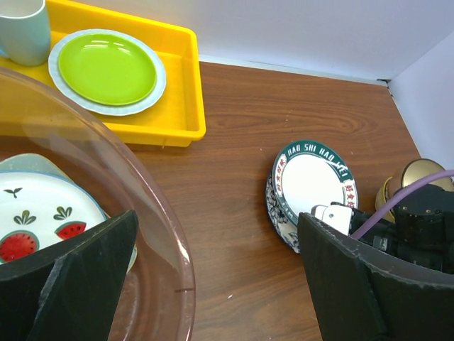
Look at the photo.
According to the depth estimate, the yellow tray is 509 mm from the camera.
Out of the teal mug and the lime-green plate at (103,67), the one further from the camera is the lime-green plate.
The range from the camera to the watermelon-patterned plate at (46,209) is 345 mm.
